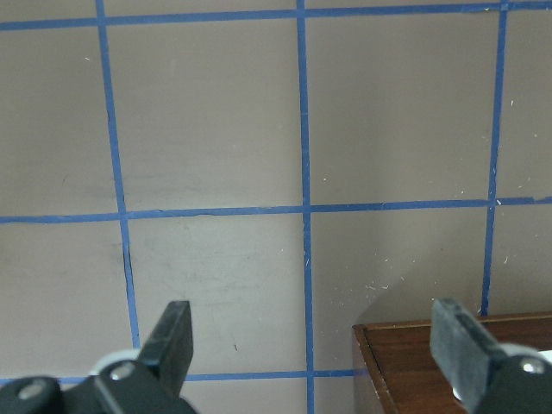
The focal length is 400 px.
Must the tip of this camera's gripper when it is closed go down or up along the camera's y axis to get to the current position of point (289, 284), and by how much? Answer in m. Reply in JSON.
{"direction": "down", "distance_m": 0.066}

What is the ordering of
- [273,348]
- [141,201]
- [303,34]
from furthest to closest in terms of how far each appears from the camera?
[273,348] → [141,201] → [303,34]

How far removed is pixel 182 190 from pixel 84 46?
208 mm

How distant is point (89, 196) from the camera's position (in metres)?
0.521

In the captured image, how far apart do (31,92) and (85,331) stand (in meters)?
0.321

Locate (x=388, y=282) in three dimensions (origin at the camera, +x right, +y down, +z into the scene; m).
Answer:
(0.142, 0.102, 0.541)

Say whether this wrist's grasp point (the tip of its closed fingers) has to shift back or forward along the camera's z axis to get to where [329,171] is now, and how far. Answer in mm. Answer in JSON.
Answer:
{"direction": "forward", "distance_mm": 355}

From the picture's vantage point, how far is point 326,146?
1.669 ft

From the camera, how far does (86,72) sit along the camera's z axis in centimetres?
49.2

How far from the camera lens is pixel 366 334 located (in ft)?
1.718

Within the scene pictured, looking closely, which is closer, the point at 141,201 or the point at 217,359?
the point at 141,201

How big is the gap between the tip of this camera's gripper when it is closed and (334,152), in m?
0.371

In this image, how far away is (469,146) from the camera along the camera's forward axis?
0.508 meters

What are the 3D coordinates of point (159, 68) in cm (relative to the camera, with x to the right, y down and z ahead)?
(-15.1, -16.8, 49.2)

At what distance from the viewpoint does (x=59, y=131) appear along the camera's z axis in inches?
19.90

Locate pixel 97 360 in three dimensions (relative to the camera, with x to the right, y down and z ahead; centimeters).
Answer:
(-25.9, 21.6, 56.3)

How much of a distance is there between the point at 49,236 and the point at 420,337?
49.8 cm

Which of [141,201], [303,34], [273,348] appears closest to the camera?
[303,34]

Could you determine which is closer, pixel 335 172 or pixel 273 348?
pixel 335 172

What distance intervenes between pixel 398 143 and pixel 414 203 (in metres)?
0.081

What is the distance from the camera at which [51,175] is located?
51.6cm

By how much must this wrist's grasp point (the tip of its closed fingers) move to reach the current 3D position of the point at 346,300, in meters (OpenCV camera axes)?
(0.074, 0.089, 0.386)

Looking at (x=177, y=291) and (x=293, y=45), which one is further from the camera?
(x=177, y=291)

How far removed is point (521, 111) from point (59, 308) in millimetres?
657

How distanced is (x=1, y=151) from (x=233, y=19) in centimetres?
33.7

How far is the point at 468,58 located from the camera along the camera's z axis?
489 millimetres

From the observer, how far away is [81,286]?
543mm
